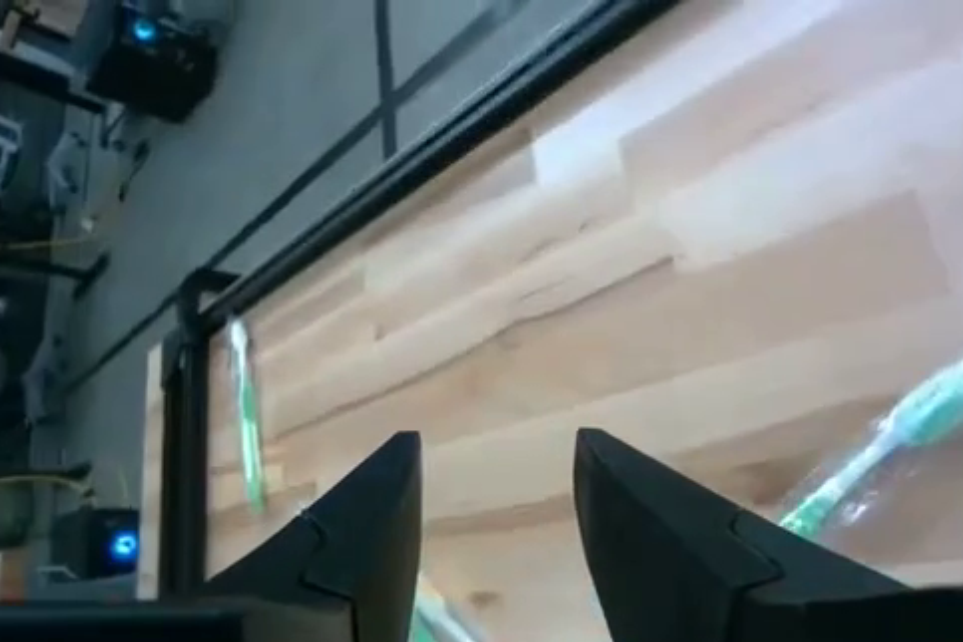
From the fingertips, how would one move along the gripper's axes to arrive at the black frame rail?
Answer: 3.5 centimeters right; 6.6 centimeters up; 32.0 centimeters forward
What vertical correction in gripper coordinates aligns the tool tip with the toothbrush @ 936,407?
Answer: 4.0 centimeters down
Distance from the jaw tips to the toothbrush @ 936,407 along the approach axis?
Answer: 10.7 centimeters
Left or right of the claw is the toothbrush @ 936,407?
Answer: Right
